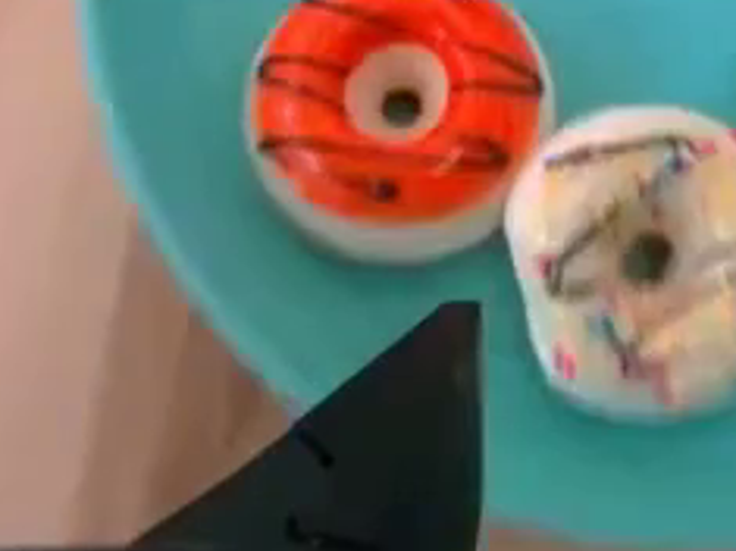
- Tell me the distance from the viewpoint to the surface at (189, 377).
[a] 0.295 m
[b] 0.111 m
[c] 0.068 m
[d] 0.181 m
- d
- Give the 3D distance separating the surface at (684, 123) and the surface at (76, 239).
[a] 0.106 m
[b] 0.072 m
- a
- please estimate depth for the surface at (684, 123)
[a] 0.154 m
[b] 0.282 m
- a
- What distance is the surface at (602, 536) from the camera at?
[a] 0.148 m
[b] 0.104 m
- a
